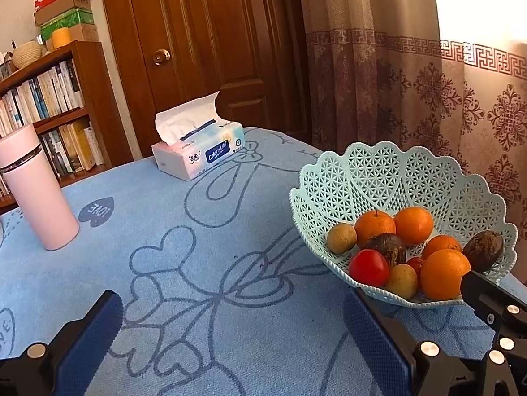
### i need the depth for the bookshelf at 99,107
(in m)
Somewhere near 0.929 m.

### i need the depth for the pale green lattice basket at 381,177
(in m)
Somewhere near 0.277 m.

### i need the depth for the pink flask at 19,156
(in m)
Somewhere near 0.242 m.

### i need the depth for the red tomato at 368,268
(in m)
Somewhere near 0.167 m.

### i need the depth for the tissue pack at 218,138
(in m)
Somewhere near 0.409 m.

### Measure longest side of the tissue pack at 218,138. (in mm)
It comes to about 150 mm.

